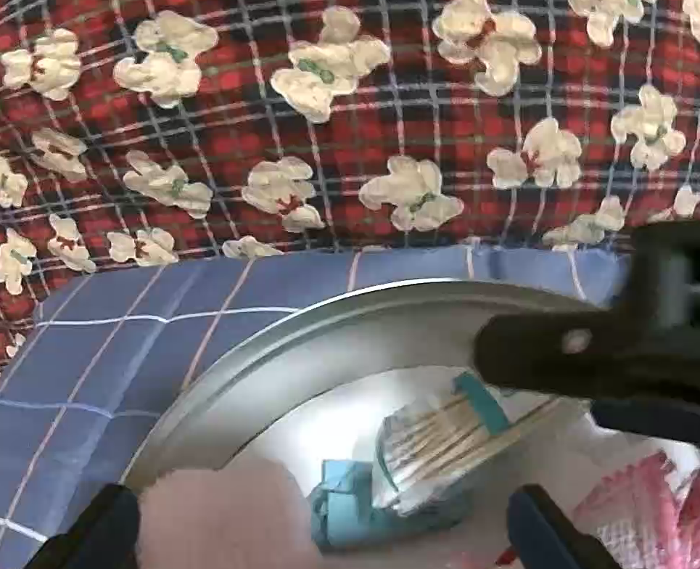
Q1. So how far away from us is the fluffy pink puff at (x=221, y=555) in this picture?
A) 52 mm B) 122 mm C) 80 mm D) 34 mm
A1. B) 122 mm

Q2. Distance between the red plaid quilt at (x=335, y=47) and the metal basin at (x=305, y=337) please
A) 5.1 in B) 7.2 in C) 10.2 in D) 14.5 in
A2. B) 7.2 in

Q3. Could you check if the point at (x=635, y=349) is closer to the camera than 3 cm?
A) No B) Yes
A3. A) No

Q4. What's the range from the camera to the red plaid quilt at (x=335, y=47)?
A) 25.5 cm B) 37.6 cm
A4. A) 25.5 cm

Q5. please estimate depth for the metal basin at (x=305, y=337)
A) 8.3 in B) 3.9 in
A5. A) 8.3 in

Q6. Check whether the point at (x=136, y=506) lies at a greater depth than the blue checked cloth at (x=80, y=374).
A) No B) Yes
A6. A) No

